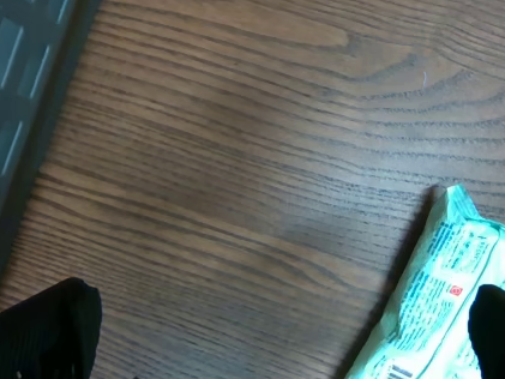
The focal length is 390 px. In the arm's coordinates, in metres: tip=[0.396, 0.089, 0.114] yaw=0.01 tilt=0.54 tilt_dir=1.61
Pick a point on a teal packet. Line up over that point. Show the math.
Teal packet: pixel (473, 252)
Going straight down, the gripper lands at: (281, 244)
Error right in the image ≈ 0.091 m
Error up in the image ≈ 0.001 m
Image right, in the arm's axes = (cos(yaw), sin(yaw)) = (cos(0.01), sin(0.01)) = (1.000, 0.010)
Image up, in the arm's axes = (-sin(yaw), cos(yaw)) = (-0.010, 1.000)
Move = error right × image right + error up × image up = 0.091 × (1.000, 0.010) + 0.001 × (-0.010, 1.000) = (0.091, 0.002) m
Goal = tip + move = (0.396, 0.089) + (0.091, 0.002) = (0.487, 0.091) m
Length of the move = √(0.091² + 0.002²) = 0.091 m
Lined up to begin with (within 0.02 m)? 0.091 ≥ 0.02, so no
